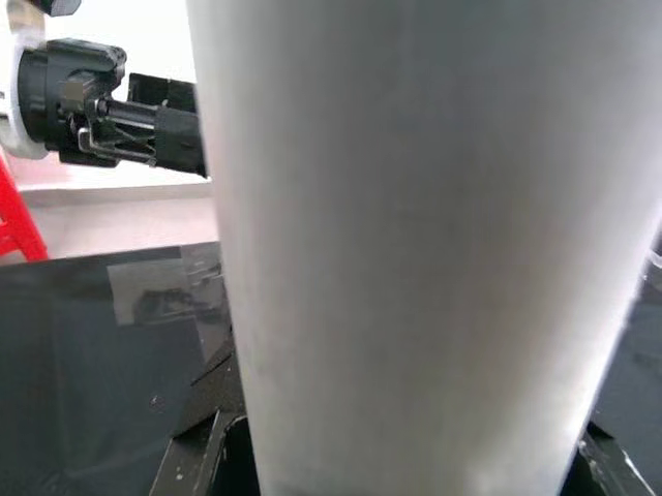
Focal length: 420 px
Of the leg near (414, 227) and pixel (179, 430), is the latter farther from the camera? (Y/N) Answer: Y
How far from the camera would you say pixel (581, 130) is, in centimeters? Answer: About 3.6 cm from the camera.
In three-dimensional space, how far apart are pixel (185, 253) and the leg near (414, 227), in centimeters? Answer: 30.5 cm
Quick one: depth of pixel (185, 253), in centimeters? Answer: 31.9 cm from the camera.
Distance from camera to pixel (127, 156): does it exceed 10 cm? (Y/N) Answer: Y
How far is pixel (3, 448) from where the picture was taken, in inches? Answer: Estimated at 7.9 in.
